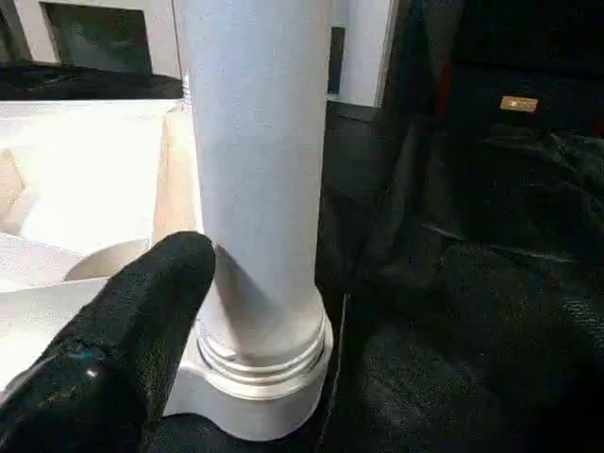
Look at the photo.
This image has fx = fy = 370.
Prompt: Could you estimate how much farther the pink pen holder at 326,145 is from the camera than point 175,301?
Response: I can't see the pink pen holder here.

Prompt: Locate the ringed collar and estimate the distance from the camera (cm).
Response: 265,363, 13.4 cm

